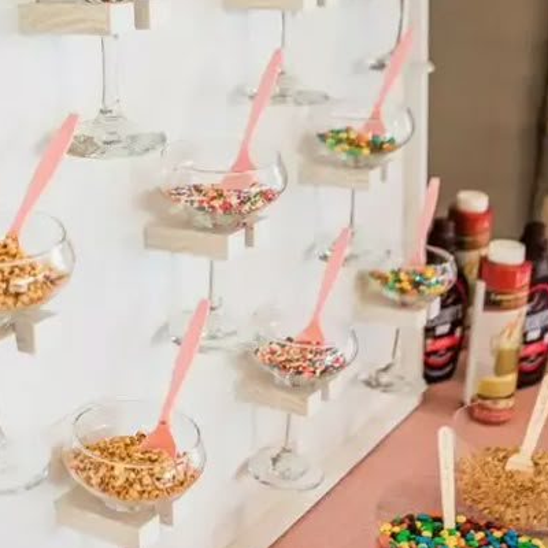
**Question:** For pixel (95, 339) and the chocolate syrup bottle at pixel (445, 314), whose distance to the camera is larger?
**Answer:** The chocolate syrup bottle at pixel (445, 314)

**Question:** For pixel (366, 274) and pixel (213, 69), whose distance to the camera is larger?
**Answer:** Pixel (366, 274)

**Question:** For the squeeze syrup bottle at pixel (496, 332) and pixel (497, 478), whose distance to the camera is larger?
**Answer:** The squeeze syrup bottle at pixel (496, 332)

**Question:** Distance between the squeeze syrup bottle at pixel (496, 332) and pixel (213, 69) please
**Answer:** 0.50 m

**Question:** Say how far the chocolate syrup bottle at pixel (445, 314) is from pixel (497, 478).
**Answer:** 0.31 m

